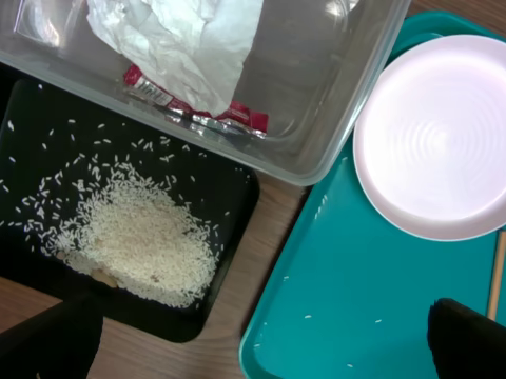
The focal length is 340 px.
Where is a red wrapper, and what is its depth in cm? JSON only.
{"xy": [238, 117], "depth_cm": 28.8}
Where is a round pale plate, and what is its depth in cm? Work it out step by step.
Pixel: (459, 131)
Edges: (411, 232), (505, 43)
Apparent span = sqrt((505 - 411)**2 + (232 - 43)**2) = 211 px
True span ~ 18.7 cm
Depth = focal length * true span / apparent span = 340 * 18.7 / 211 = 30.1 cm
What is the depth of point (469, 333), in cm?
7.7
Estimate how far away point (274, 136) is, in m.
0.330
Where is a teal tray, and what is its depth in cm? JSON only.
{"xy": [361, 278], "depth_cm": 35.4}
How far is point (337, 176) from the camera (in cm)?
33.7
